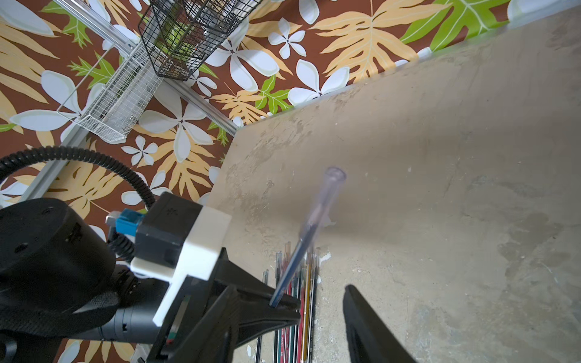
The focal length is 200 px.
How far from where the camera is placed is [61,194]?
562 mm

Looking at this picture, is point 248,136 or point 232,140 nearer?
point 248,136

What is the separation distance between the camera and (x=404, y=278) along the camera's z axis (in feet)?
0.91

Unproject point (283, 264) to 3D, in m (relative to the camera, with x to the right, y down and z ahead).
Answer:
(-0.011, 0.159, 0.413)

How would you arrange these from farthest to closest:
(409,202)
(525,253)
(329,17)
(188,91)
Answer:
1. (188,91)
2. (329,17)
3. (409,202)
4. (525,253)

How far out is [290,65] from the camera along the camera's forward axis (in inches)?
22.06

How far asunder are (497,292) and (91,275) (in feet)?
1.23

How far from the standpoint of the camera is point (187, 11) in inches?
19.43

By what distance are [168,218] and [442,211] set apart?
32.5 centimetres

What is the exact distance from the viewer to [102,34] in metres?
0.63

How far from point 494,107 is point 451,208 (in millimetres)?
154

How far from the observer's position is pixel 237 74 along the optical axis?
2.137 ft

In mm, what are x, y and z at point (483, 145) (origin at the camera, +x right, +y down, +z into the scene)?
(268, -45, 281)

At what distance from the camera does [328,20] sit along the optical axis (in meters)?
0.43

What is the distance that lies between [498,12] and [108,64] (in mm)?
969

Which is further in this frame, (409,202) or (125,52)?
(125,52)

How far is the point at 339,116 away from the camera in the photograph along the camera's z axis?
49.6 cm
